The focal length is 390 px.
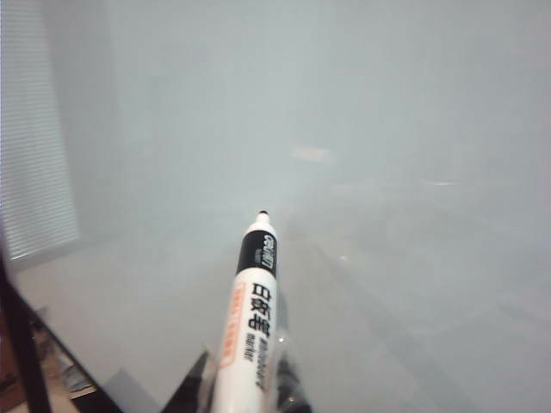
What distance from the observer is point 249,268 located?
127 mm

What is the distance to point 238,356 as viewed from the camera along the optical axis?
3.76 inches

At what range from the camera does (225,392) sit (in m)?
0.087

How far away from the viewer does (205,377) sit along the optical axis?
0.086m

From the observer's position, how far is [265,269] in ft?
0.420

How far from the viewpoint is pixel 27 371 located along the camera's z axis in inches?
31.39

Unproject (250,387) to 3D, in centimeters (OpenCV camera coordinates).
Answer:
(-0.7, 4.1, 8.8)

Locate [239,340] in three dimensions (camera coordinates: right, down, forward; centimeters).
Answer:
(-1.0, 3.4, 10.0)

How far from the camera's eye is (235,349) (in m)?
0.097

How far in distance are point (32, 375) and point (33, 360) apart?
0.038 metres

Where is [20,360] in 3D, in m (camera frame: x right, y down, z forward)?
(-0.521, 0.312, 0.783)

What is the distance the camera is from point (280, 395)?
8.2 cm

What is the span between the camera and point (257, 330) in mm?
104

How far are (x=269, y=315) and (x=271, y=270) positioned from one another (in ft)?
0.070

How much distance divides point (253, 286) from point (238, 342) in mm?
22
